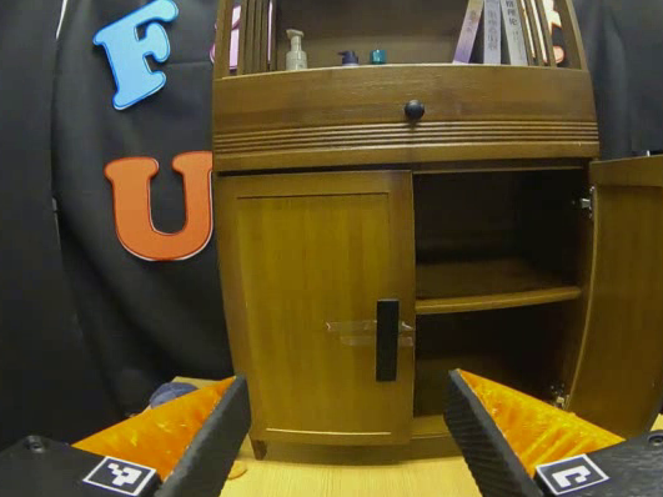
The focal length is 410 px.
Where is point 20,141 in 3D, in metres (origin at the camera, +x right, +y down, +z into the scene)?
(-0.758, -0.259, 0.714)

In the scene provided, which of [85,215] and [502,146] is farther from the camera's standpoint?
[85,215]

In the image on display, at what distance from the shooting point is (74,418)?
0.804m

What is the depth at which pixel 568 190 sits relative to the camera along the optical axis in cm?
51.7

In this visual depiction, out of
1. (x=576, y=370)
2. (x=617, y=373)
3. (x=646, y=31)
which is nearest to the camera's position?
(x=617, y=373)

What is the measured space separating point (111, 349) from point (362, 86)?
99.2 centimetres

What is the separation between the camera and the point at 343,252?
509mm

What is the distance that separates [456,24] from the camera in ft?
2.382

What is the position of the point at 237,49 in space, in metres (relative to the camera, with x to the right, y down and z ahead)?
(-0.159, -0.360, 0.560)

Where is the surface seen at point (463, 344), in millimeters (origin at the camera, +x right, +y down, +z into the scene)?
(305, 262, 881)

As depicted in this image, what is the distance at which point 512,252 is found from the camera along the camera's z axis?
766 mm

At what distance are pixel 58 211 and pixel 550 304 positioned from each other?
45.00 inches

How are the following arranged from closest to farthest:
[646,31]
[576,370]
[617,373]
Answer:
[617,373] → [576,370] → [646,31]

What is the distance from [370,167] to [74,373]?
942 millimetres

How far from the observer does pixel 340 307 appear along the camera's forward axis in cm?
52.7

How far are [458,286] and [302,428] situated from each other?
36.0cm

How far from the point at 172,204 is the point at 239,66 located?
0.458 m

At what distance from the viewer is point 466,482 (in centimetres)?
51.2

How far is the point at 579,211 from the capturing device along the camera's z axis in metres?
0.485

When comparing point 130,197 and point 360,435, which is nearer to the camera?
point 360,435

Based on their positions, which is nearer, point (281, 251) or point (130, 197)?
point (281, 251)

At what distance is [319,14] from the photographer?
2.429 feet

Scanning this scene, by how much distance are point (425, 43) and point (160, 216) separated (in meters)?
0.769
